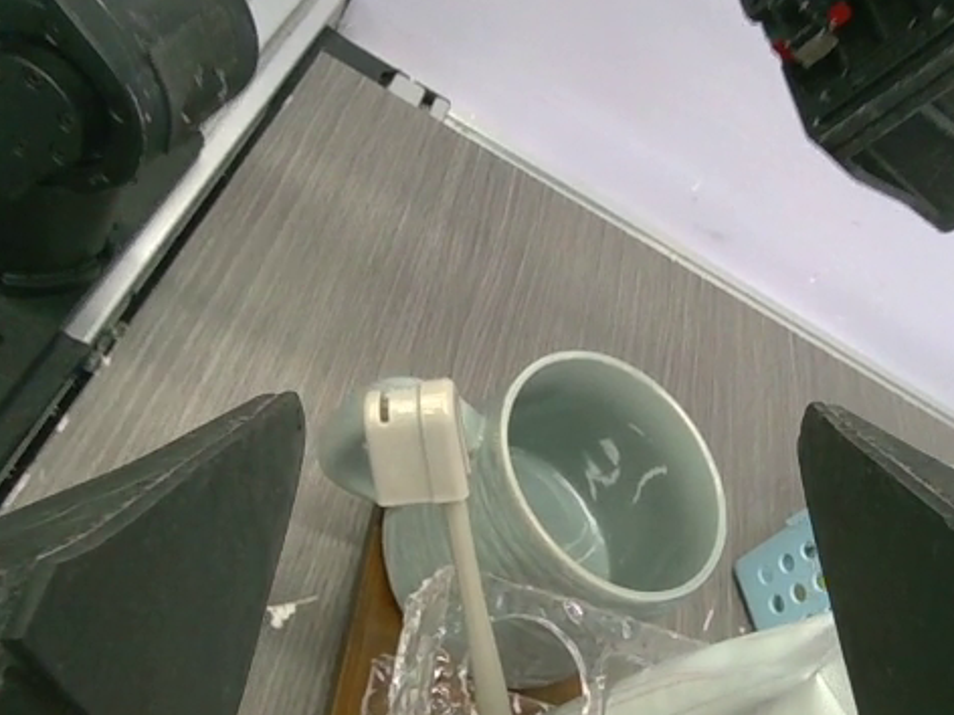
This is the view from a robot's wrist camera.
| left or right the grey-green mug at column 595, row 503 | right |
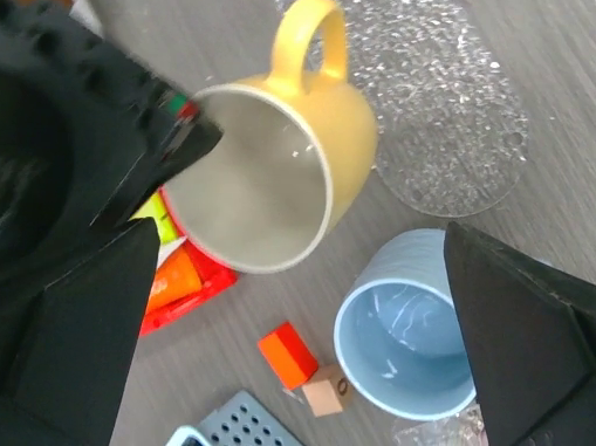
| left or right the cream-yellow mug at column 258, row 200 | left |
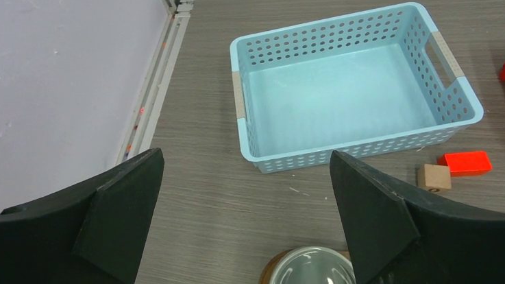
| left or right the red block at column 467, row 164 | right |
